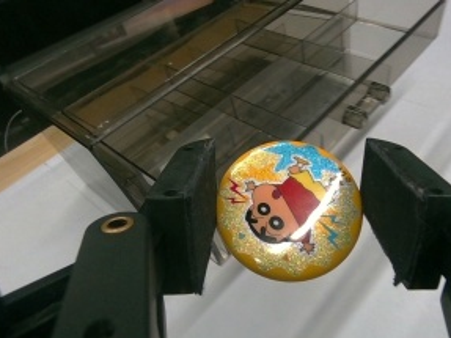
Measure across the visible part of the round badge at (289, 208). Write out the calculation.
Physical size: about 4.3 cm
Edges: (289, 142), (289, 280)
Size in pixels = 280 - 142 = 138 px
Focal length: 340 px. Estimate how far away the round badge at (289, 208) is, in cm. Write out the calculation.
Depth = focal length * physical size / size in pixels = 340 * 4.3 / 138 = 10.6 cm
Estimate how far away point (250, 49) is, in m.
0.223
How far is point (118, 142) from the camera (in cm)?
17.8
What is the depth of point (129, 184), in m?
0.181
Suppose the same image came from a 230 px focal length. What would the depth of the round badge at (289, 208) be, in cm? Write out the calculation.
Depth = focal length * physical size / size in pixels = 230 * 4.3 / 138 = 7.2 cm
